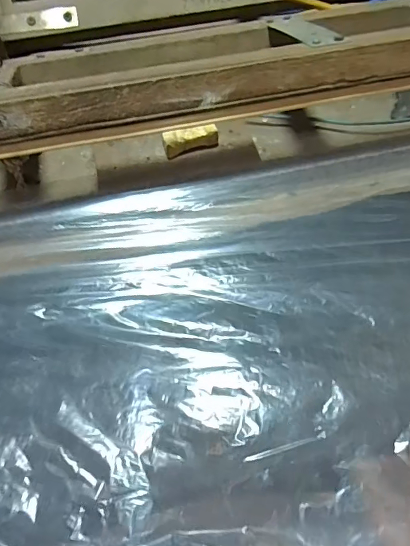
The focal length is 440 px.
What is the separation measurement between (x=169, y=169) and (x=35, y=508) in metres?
0.278

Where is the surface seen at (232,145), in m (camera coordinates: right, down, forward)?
(0.025, -0.117, 0.402)

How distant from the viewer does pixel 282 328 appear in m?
0.332

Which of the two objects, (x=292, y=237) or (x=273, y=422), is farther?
(x=292, y=237)

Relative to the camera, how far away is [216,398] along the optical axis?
0.298 metres

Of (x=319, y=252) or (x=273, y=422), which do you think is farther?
(x=319, y=252)

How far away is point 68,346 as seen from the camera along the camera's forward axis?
0.329m

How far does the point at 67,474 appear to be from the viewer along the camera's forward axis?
288 millimetres

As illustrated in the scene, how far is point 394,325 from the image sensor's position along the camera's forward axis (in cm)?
33.6

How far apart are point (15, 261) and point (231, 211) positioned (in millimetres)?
187

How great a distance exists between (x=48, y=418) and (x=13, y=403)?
30 mm

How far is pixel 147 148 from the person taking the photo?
1.317 ft

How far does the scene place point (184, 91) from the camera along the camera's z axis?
1.003ft

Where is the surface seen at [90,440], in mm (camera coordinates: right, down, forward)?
(-77, 114, 297)

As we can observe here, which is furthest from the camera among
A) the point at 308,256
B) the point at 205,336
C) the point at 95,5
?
the point at 95,5

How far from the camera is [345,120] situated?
0.441 metres

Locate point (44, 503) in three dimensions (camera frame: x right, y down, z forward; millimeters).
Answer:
(-102, 146, 278)

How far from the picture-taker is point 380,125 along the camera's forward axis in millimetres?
438

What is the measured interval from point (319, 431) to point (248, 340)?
0.255 feet

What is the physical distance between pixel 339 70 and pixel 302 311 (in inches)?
7.04

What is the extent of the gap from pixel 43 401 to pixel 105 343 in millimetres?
59

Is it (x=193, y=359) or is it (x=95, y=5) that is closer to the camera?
(x=193, y=359)

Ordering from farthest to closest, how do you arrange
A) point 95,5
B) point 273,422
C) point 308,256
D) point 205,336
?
point 95,5 → point 308,256 → point 205,336 → point 273,422
